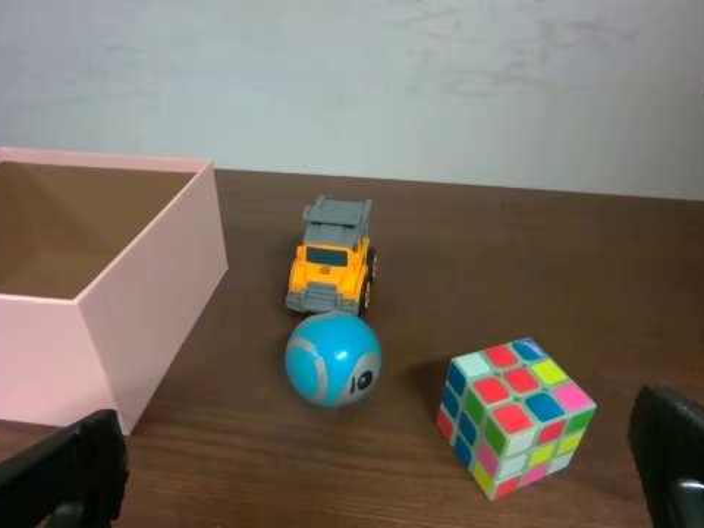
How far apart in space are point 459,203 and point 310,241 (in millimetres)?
265

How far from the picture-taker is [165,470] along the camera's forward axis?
10.52 inches

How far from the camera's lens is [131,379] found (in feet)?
0.92

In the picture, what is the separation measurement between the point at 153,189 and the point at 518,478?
343mm

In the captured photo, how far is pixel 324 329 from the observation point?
0.28m

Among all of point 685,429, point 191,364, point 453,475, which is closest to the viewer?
point 685,429

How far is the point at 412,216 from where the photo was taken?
1.749 feet

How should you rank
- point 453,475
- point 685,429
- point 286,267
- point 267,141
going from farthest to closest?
point 267,141
point 286,267
point 453,475
point 685,429

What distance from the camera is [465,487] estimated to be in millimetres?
263

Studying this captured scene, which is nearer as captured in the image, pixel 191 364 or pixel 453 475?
pixel 453 475

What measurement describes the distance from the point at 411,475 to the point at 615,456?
125 mm

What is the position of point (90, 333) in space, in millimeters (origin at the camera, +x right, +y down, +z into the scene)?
(-131, 35, 237)

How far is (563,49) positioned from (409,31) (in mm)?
169

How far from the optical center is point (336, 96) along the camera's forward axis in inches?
22.19

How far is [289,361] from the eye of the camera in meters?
0.29

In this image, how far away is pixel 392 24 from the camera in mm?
515

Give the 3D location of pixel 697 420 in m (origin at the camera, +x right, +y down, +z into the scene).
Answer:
(0.054, 0.024, 0.073)

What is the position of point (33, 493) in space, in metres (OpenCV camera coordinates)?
(-0.046, 0.033, 0.068)

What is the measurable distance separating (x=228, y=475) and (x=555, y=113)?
1.684ft

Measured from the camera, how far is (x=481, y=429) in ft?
0.81

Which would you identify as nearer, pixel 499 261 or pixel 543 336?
pixel 543 336

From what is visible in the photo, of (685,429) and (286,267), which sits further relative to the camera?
(286,267)

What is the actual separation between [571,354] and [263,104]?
1.435ft
